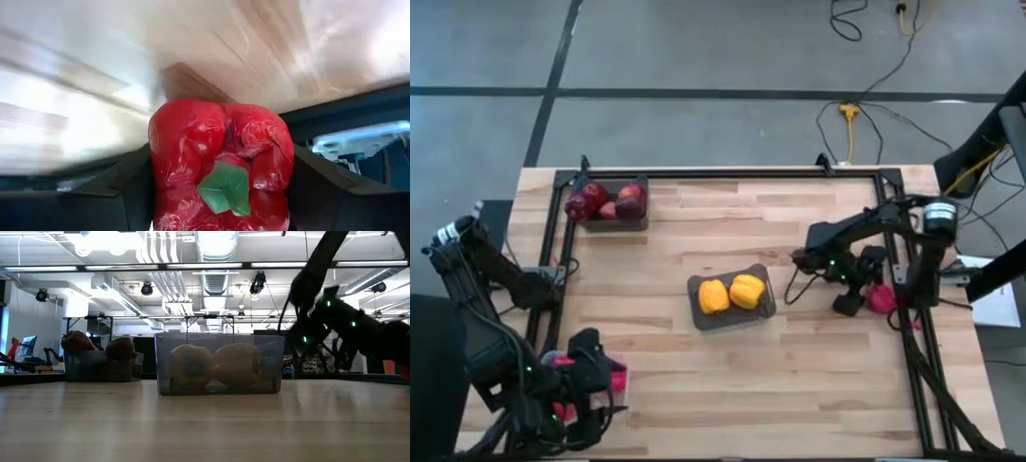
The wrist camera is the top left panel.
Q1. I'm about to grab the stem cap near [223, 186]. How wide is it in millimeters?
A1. 19

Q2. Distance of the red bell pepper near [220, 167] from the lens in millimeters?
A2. 77

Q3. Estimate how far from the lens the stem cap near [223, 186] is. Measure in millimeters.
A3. 75

